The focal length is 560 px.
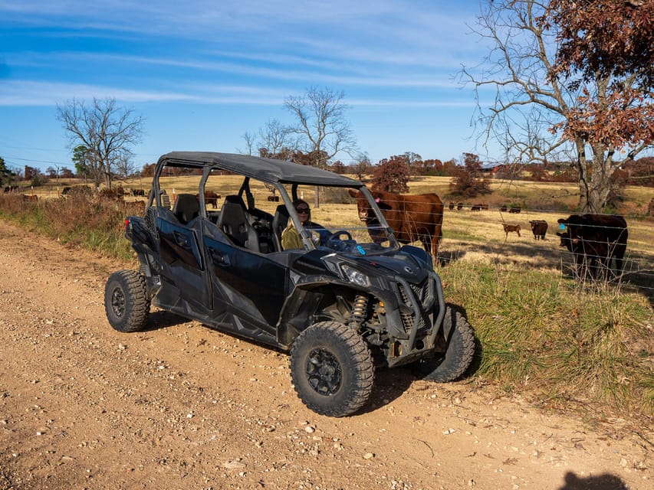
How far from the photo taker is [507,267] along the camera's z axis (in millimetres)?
8836

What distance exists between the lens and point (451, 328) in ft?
17.9

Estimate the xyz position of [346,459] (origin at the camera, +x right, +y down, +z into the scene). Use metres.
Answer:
(0.15, 1.59, 4.12)

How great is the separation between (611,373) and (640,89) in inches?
130

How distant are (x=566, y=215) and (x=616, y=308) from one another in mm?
26893

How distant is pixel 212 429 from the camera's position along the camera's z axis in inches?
177

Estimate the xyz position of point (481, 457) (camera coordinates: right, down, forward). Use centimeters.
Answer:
(120, 166, 434)

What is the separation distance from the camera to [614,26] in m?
5.46

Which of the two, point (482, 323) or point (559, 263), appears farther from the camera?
point (559, 263)

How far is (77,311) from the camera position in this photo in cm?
796

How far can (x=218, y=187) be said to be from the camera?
23.3ft

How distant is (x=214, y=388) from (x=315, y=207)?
658cm

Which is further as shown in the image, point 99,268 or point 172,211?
point 99,268

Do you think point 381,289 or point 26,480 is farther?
point 381,289

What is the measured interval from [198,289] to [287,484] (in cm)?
279

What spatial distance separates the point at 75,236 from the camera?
14.4m

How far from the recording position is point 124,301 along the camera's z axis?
6.99m

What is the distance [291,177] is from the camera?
5500 millimetres

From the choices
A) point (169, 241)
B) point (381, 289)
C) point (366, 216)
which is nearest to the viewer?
point (381, 289)

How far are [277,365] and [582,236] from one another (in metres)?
7.95

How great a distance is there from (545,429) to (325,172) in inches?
133

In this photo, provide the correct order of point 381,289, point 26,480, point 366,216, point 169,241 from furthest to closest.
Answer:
point 366,216 → point 169,241 → point 381,289 → point 26,480

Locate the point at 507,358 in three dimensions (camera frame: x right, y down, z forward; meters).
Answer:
(1.92, 1.21, 5.94)
